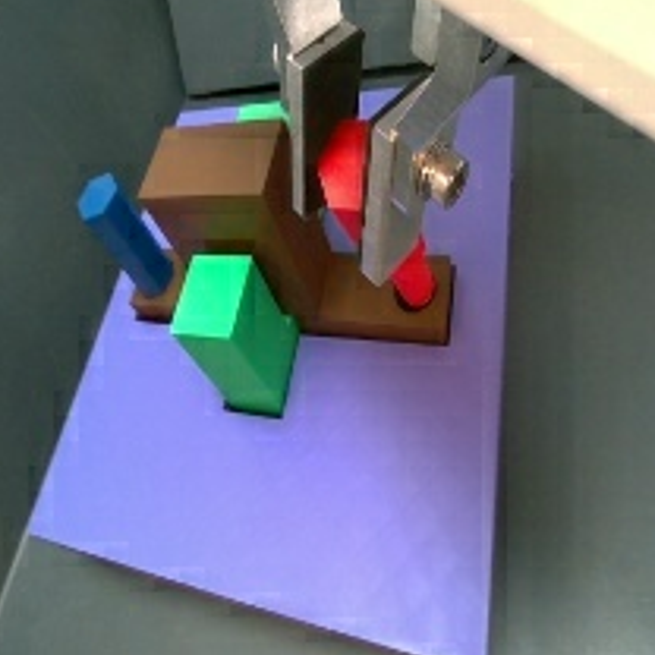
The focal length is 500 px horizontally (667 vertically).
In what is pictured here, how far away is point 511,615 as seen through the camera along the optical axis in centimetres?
22.7

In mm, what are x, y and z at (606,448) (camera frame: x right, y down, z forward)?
(136, 44, 242)

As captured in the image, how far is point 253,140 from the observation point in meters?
0.20

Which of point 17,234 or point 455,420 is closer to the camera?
point 455,420

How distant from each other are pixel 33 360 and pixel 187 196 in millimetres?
210

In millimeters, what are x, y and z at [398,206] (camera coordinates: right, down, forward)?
(17, -22, 117)

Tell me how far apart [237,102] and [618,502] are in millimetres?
365

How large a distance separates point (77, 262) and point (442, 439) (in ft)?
0.96

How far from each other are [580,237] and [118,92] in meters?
0.36

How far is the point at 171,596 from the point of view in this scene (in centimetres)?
27.7

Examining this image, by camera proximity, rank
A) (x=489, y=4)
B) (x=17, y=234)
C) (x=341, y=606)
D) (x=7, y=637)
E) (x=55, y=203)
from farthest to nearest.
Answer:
(x=55, y=203), (x=17, y=234), (x=7, y=637), (x=341, y=606), (x=489, y=4)

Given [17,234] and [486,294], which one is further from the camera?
[17,234]

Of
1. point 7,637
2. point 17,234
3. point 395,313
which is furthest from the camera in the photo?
point 17,234

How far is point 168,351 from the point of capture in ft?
0.91

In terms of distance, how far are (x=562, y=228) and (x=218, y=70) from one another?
30.3 cm

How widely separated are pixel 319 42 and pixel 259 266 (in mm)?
101

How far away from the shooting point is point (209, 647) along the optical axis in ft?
0.85

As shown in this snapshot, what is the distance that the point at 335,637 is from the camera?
244 millimetres

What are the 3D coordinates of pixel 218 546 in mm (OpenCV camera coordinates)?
(-49, 74, 223)

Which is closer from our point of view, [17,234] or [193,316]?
[193,316]

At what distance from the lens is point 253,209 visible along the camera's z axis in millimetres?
191

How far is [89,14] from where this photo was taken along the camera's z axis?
38.0cm

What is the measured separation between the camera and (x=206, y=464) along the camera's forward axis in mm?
241
